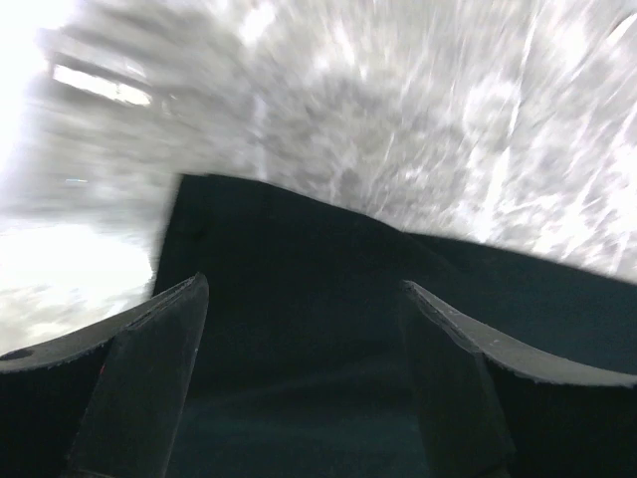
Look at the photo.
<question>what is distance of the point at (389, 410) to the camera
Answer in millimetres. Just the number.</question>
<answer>221</answer>
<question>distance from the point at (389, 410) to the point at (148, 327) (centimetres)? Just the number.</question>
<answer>16.6</answer>
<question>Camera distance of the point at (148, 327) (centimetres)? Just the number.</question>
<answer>10.0</answer>
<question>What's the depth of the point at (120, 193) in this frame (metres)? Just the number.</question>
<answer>0.164</answer>
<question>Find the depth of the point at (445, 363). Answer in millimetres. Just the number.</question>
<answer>96</answer>
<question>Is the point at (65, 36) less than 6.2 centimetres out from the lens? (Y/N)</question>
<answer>N</answer>
